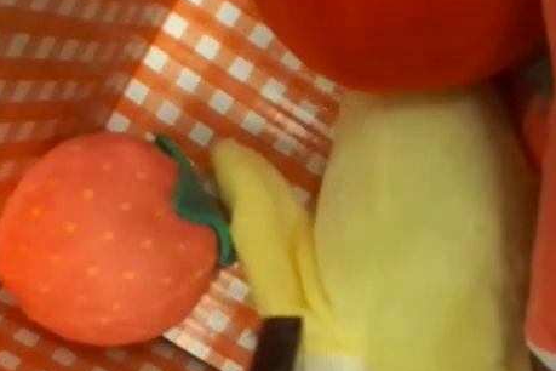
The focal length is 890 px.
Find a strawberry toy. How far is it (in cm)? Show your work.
Location: (114, 246)
Opposite edges: (23, 310), (195, 172)
Size in pixels = sqrt((195 - 23)^2 + (310 - 172)^2) = 221 px
Real size ≈ 5.3 cm
Depth = focal length * real size / size in pixels = 890 * 5.3 / 221 = 21.3 cm
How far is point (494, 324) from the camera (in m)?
0.210
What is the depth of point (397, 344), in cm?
20.2
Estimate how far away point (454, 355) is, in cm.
20.4
